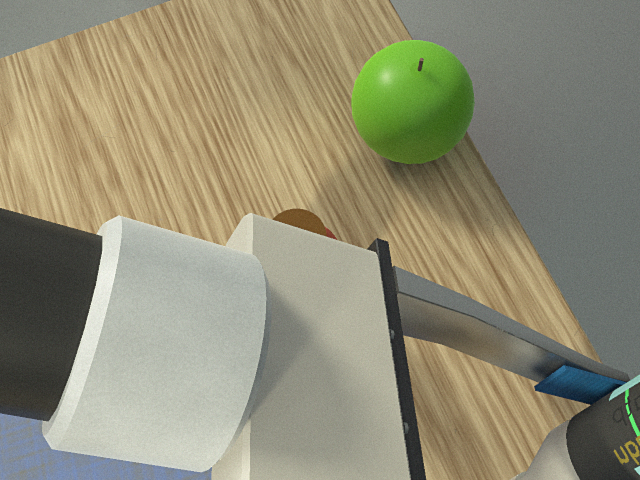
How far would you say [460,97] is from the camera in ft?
1.40

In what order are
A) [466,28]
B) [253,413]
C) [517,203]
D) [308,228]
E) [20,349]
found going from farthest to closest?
[466,28], [517,203], [308,228], [253,413], [20,349]

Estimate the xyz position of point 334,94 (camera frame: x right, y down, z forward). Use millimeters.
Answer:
(10, -105, 501)

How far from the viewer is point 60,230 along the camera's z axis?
0.18 meters

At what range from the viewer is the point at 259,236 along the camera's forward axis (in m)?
0.23

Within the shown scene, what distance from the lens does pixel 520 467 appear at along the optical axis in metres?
0.41

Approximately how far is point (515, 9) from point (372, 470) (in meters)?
1.32

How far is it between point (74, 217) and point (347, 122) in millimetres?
199

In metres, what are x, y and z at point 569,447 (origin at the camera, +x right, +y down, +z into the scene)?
(0.100, 0.083, 0.276)

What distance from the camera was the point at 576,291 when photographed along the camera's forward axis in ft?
3.75

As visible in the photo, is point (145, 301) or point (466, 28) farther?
point (466, 28)

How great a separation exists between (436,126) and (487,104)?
35.45 inches

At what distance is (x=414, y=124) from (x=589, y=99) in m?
0.98

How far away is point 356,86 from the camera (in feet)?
1.45

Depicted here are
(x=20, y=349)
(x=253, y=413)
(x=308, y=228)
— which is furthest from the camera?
(x=308, y=228)

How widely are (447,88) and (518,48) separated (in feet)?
3.23

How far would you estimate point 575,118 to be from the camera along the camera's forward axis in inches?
49.68

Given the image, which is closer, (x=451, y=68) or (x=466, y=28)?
(x=451, y=68)

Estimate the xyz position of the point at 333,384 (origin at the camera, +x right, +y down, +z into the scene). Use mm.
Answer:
(4, 43, 206)

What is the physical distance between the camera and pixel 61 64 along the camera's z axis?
51.2 centimetres

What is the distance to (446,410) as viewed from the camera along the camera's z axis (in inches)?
16.50

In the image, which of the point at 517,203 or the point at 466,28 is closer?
the point at 517,203
